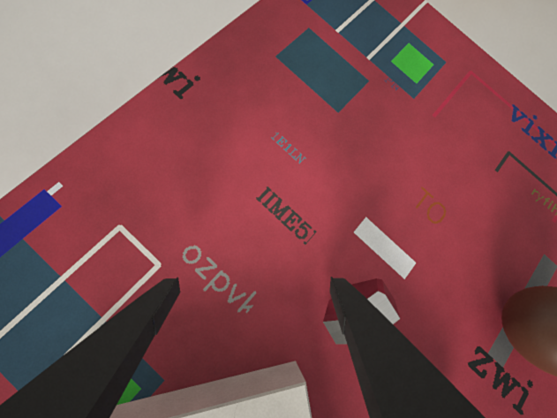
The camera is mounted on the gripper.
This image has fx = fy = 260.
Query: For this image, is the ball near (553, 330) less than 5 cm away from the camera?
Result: No
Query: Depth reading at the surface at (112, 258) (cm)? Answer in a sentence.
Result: It's about 12.8 cm away.
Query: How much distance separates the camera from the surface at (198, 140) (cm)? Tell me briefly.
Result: 14.4 cm from the camera.
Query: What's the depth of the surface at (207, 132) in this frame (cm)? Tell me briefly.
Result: Approximately 14.6 cm.
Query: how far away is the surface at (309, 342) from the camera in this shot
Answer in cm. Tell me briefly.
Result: About 13.5 cm.
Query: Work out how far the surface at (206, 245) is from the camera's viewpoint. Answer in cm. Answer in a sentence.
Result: Its depth is about 13.6 cm.
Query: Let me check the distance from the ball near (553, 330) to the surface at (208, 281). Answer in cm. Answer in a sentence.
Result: They're about 16.0 cm apart.
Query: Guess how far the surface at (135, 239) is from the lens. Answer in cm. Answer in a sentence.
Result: I'd estimate 13.1 cm.
